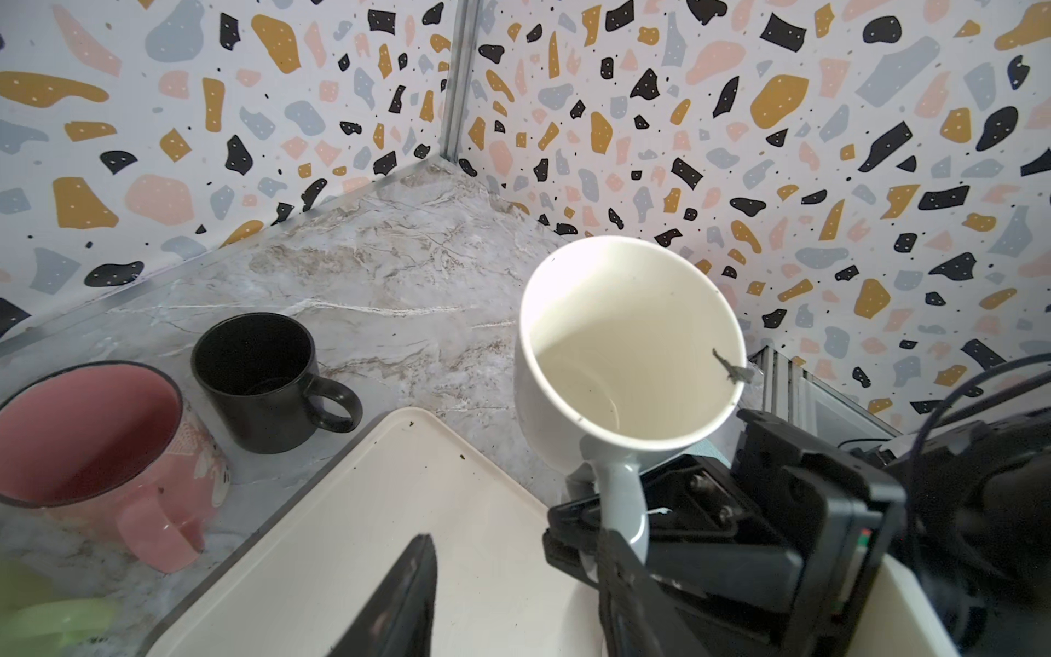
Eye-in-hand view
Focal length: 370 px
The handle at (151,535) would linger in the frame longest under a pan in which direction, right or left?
Left

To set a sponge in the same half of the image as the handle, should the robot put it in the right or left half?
Left

